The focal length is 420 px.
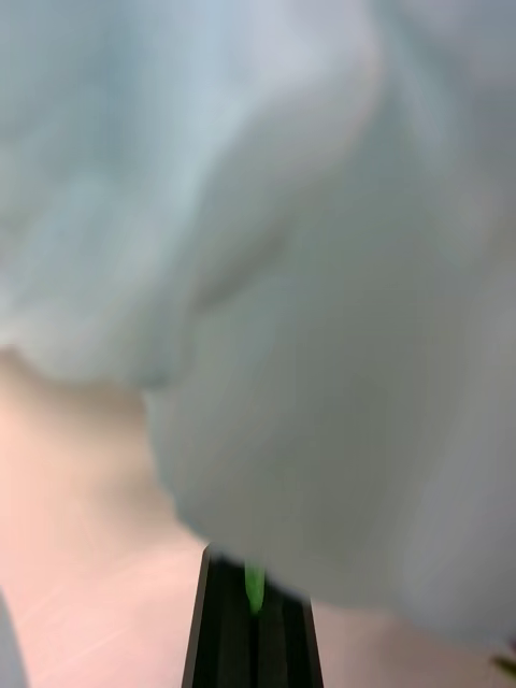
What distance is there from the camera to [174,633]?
0.130m

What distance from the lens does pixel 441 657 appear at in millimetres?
131

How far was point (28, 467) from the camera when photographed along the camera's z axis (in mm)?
135

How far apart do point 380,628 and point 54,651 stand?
0.333 feet

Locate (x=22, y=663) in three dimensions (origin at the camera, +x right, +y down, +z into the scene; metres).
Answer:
(-0.072, 0.098, 0.128)

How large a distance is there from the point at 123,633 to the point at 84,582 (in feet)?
0.065

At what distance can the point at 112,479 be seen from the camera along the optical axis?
13.5cm

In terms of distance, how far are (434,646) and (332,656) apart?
32 millimetres

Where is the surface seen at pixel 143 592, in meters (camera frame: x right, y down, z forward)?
(-0.035, 0.078, 0.131)

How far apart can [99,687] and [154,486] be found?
0.062 meters

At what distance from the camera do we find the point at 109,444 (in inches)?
5.39

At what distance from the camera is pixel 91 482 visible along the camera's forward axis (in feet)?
0.443

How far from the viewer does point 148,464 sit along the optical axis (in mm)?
136

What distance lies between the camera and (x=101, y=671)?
128 mm

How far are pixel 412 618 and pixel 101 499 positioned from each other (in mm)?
105

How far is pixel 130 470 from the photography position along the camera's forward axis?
13.6cm

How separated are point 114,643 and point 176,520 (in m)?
0.041

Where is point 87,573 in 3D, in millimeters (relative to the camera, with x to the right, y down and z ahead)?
(-53, 72, 132)
